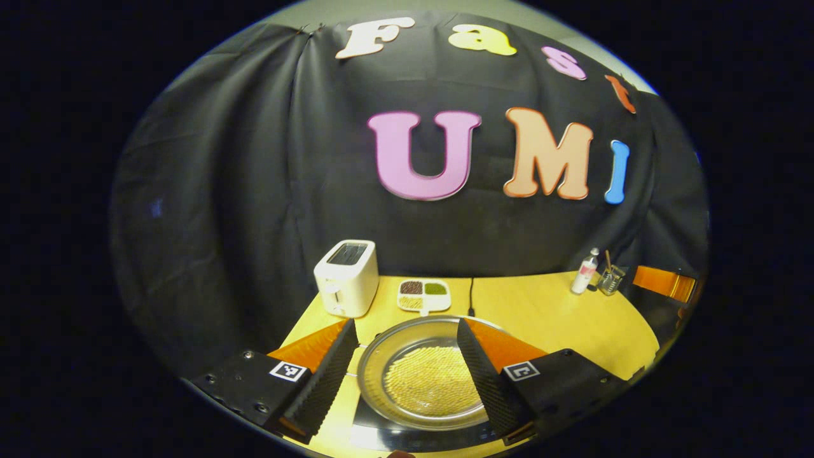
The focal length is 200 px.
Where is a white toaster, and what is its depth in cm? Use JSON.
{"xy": [346, 271], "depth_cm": 44.9}
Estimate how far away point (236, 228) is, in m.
0.430
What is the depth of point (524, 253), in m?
0.593
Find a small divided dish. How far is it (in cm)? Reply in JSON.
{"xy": [425, 298], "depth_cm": 55.1}
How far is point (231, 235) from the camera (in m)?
0.417
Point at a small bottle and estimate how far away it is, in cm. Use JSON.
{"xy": [575, 287], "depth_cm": 49.1}
